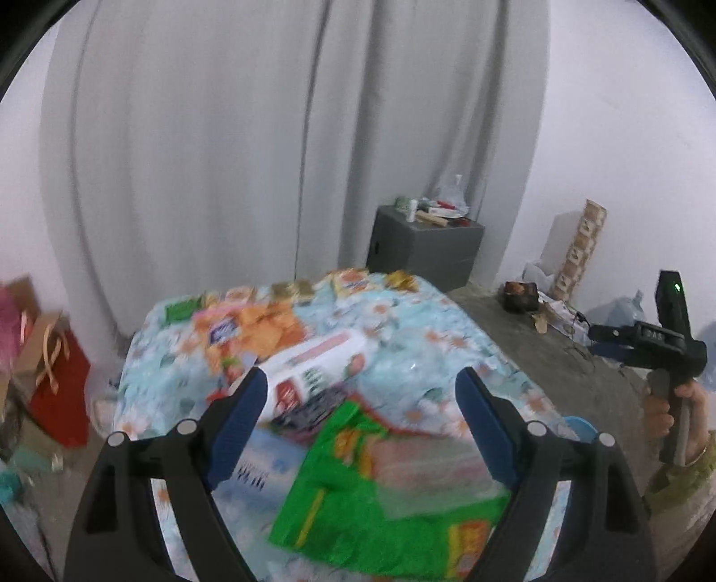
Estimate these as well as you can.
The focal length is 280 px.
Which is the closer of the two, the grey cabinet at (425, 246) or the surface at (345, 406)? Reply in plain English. Going with the surface at (345, 406).
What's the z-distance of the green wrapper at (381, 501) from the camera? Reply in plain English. Maybe 188 mm.
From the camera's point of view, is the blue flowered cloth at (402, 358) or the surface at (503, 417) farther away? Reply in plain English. That's the blue flowered cloth at (402, 358).
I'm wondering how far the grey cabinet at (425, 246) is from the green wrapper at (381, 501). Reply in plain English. About 1177 mm, straight-line.
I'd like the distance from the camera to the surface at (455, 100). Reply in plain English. Approximately 1143 mm.
